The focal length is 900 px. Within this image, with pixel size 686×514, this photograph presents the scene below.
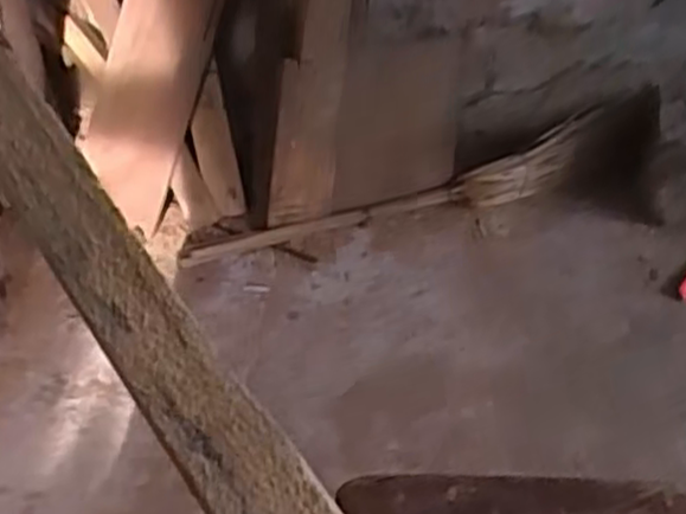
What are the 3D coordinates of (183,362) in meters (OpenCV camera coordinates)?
(-0.075, 0.050, 0.427)

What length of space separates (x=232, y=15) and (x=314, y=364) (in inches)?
24.59

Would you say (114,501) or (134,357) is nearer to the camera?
(134,357)

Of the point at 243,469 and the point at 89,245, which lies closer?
the point at 243,469

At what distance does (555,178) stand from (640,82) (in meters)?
0.287

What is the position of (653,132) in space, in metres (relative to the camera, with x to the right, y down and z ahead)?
(0.622, -0.251, 1.779)

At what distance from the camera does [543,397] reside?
5.078 ft

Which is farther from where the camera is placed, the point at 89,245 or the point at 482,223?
the point at 482,223

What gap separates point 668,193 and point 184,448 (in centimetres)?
156.0

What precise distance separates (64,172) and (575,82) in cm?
150.4

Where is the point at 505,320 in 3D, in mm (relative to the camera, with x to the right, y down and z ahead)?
(295, 115, 1624)

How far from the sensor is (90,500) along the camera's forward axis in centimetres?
138.2

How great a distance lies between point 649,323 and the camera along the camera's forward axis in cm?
164.8

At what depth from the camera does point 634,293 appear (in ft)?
5.505

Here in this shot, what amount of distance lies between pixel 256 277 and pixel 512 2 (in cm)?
70.2

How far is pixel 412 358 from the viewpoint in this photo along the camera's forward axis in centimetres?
154.7

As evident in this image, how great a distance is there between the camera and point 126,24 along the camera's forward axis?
5.415 feet

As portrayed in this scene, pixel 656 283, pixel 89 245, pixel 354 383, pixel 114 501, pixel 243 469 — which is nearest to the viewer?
pixel 243 469

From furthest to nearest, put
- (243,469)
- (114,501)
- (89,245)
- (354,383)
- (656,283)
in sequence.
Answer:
(656,283)
(354,383)
(114,501)
(89,245)
(243,469)

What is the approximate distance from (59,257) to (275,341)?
42.45 inches

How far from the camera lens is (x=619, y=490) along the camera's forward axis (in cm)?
40.9

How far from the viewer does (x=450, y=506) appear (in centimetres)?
39.6

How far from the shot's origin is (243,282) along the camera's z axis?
165.7 centimetres
